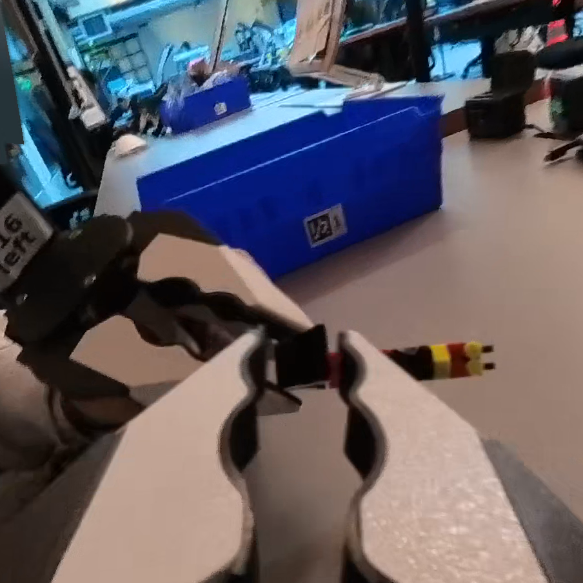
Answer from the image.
**Which is closer to the camera if you compare the point at (34, 166) and the point at (376, 247)?**
The point at (376, 247).

**How much distance separates the camera from the point at (511, 535) in centimeters?**
Approximately 6.9 centimeters.

**How far does the point at (3, 273) lie from the point of view of this shot in centimeters?**
Approximately 24.7 centimeters.

**I'd like the distance from the camera to the point at (184, 274). I need it in centimeters.**
Approximately 21.2 centimeters.

**distance from camera to the point at (575, 444) in centimeters?**
Approximately 22.1 centimeters.

**Not the pixel distance, the real one: how far is the point at (511, 535) from the point at (575, 444) in centimeters?**
Approximately 18.3 centimeters.

**Estimate the camera's range to the point at (173, 348). I need it in centimeters.**
Approximately 19.1 centimeters.

